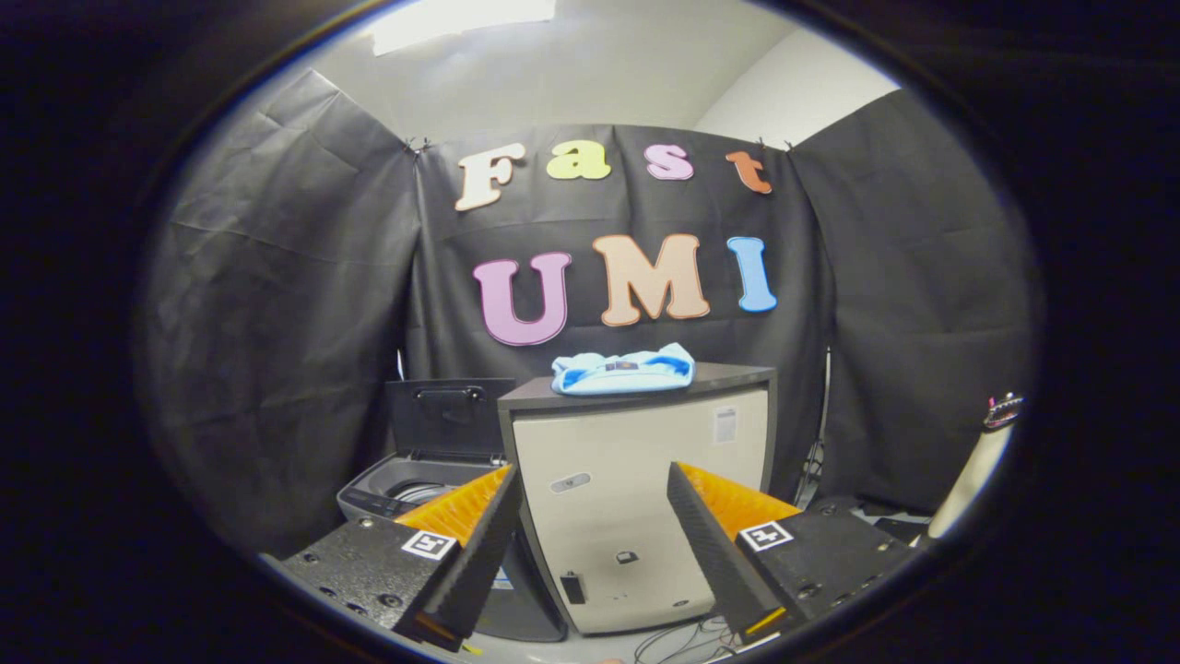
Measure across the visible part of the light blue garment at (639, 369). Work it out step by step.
Real span ≈ 17.8 cm
Edge pixels: (554, 379), (694, 364)
Span in the image = sqrt((694 - 554)^2 + (379 - 364)^2) = 141 px
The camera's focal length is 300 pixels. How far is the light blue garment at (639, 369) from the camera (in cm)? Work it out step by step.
Distance from the camera = focal length * real span / span in the image = 300 * 17.8 / 141 = 37.9 cm
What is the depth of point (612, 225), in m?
0.862
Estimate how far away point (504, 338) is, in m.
0.887
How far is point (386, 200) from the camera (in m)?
0.706
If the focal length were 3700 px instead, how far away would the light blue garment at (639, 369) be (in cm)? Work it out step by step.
Distance from the camera = focal length * real span / span in the image = 3700 * 17.8 / 141 = 467.1 cm
